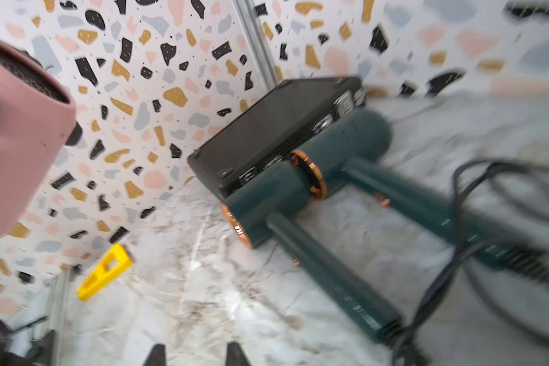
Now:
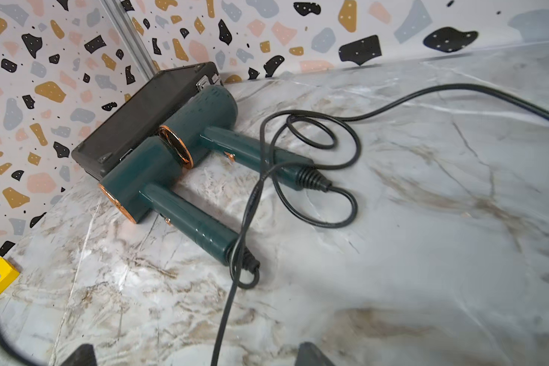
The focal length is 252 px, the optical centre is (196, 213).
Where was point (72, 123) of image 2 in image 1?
[188, 126]
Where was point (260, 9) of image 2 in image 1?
[443, 13]
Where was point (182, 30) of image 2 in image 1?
[320, 35]
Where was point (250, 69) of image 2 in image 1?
[405, 83]
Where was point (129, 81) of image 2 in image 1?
[247, 87]
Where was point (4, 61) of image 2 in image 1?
[143, 69]
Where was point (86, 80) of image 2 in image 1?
[208, 86]
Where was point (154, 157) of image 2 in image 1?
[282, 184]
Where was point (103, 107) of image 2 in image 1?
[218, 112]
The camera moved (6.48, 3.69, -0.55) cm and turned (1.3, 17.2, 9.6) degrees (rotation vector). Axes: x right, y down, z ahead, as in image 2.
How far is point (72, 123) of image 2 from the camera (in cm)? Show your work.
Match in image 1: (188, 126)
Lens distortion: small, but non-square pixels can throw off triangulation
Estimated depth: about 64.2 cm
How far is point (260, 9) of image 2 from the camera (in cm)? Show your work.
Match in image 1: (443, 13)
Lens distortion: small, but non-square pixels can throw off triangulation
Estimated depth: about 43.5 cm
